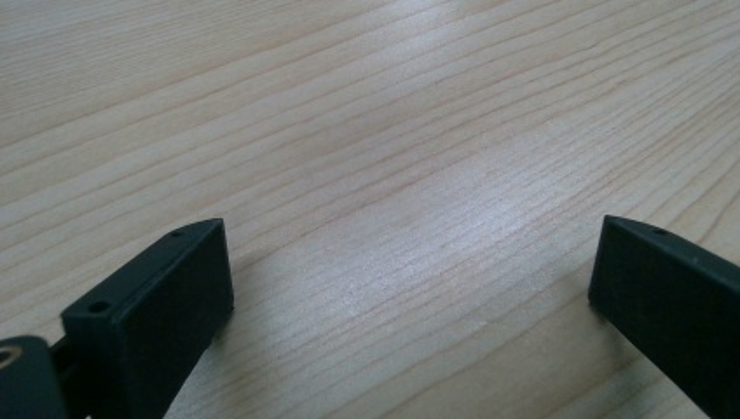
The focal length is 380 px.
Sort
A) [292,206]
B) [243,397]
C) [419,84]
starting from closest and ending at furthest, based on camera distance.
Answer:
[243,397] < [292,206] < [419,84]

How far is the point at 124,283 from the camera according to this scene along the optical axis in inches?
2.38

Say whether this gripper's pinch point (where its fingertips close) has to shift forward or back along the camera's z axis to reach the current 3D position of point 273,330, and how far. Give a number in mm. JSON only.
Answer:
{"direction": "back", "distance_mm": 19}

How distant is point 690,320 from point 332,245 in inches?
3.01

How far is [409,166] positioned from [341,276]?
3.9 cm

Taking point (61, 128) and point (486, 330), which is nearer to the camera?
point (486, 330)

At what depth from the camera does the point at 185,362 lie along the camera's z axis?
6.9cm

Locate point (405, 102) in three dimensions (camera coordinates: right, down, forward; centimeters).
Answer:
(1.2, -3.6, 12.6)

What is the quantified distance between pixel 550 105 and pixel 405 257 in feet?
0.239

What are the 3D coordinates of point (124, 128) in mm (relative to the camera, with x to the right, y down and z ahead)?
(-80, -26, 122)

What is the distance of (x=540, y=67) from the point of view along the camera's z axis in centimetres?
13.3

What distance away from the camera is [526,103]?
0.413ft

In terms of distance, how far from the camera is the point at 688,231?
0.347 ft

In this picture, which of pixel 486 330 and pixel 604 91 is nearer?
pixel 486 330

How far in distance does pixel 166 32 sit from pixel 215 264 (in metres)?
0.110

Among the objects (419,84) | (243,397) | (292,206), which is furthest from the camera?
(419,84)

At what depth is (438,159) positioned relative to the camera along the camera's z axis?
0.381 ft

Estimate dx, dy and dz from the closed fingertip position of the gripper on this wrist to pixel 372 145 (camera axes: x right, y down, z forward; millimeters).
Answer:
(-9, -27, 5)

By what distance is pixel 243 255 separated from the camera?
103 millimetres

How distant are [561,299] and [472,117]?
61 mm

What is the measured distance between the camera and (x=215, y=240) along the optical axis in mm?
80

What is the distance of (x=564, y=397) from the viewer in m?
0.087

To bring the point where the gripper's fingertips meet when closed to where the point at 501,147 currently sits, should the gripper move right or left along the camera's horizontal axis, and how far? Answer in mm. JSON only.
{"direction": "right", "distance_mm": 31}

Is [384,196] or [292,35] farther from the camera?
[292,35]

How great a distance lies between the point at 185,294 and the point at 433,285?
5.9 centimetres

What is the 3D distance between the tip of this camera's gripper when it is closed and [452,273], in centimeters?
2.0

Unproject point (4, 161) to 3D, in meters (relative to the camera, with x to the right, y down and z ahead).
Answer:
(-0.114, -0.015, 0.117)
